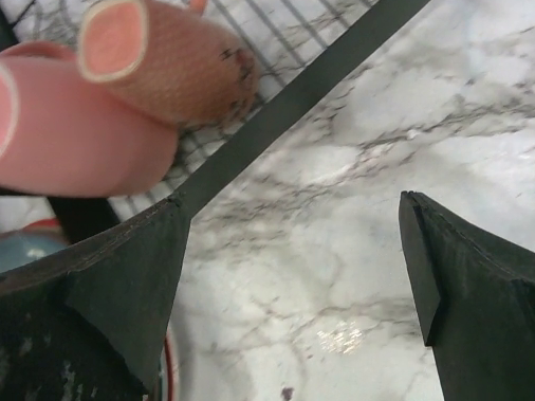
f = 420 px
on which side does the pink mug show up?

left

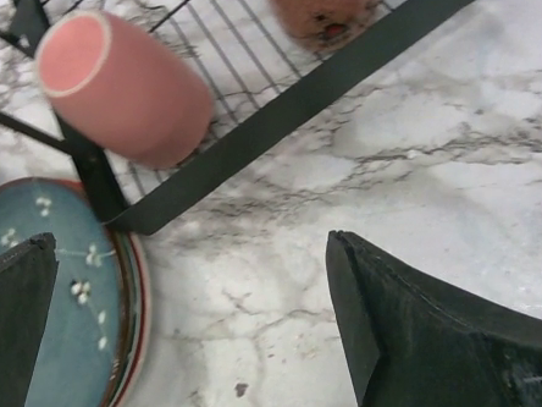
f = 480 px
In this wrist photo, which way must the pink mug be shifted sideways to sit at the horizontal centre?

right

